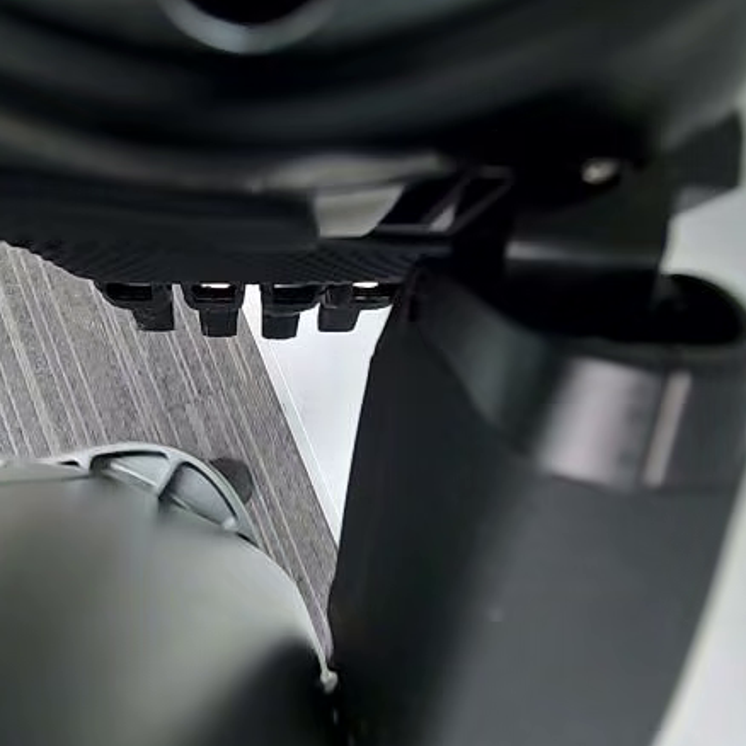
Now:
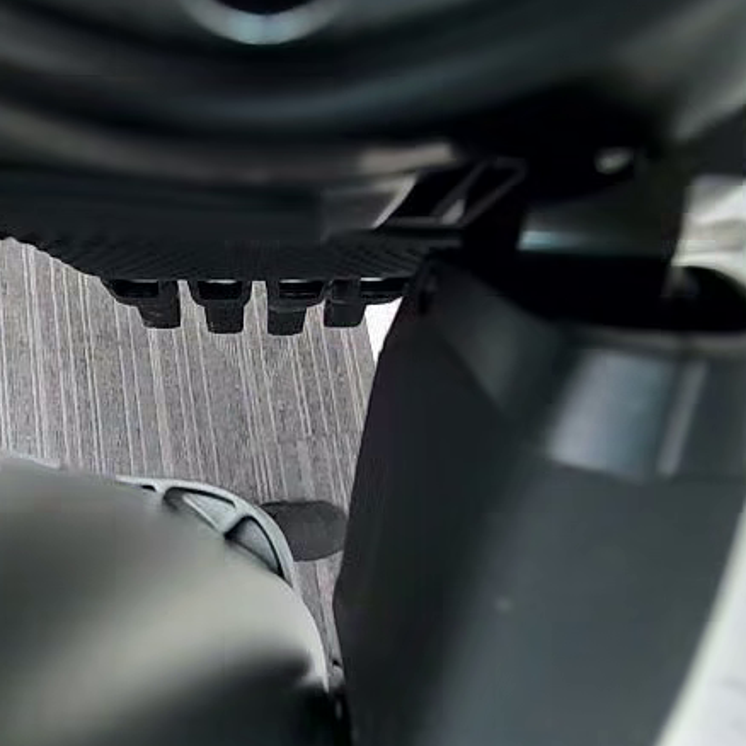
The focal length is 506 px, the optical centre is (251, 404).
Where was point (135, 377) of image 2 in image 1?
[3, 376]
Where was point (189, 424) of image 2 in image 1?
[72, 412]
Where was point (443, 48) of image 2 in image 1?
on the gripper
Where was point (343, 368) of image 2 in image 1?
hidden
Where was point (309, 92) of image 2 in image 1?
moved
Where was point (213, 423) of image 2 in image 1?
[96, 405]
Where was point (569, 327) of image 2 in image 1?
on the gripper
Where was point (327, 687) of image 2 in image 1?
on the gripper
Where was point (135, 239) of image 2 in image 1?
on the gripper
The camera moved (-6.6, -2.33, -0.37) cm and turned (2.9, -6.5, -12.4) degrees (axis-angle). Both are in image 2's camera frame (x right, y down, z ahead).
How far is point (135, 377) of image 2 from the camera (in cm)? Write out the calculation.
Match in image 1: (3, 376)
Lens distortion: small
Corrected for the turn = (3, 376) rotated by (-2.9, 6.5, 12.4) degrees = (79, 358)
Disparity in x = 79 − 135 = -56 px
Pixels from centre = 79 − 251 = -172 px
Depth = (focal length × move right − pixels from centre × move ahead) / disparity = (506 × (-6.6) − (-172) × (-0.37)) / (-56) = (-3339.6 − 63.64) / (-56) = -3403.24 / (-56) = 60.8 cm
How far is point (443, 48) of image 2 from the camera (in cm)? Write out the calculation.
Match in image 1: it moves with the camera, so can't triangulate
Depth ≈ 4.0 cm
